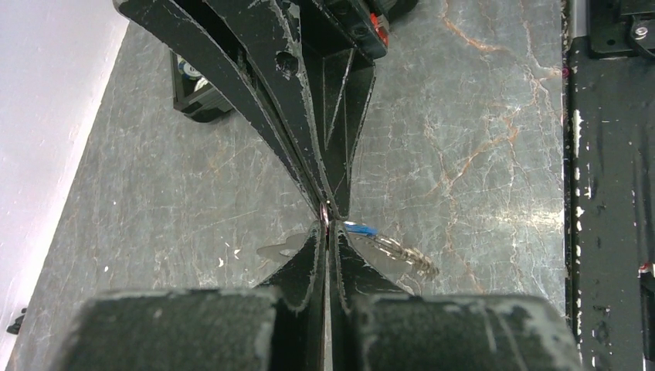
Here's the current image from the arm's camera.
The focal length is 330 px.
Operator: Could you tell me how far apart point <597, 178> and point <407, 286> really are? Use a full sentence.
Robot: distance from point <597, 178> to point <407, 286> is roughly 0.188 m
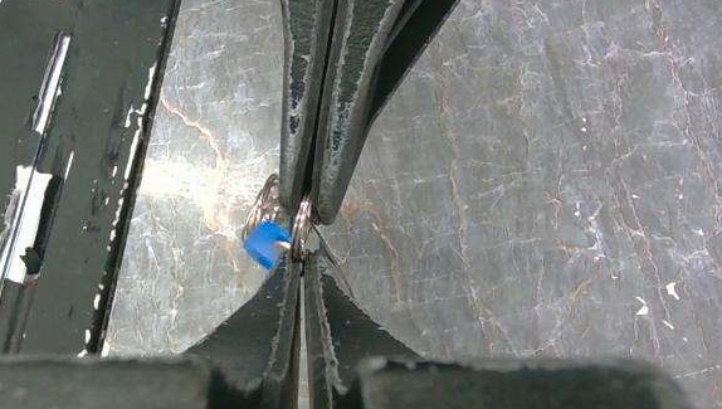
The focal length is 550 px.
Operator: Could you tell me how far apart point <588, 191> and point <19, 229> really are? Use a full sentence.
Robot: distance from point <588, 191> to point <19, 229> is roughly 0.366 m
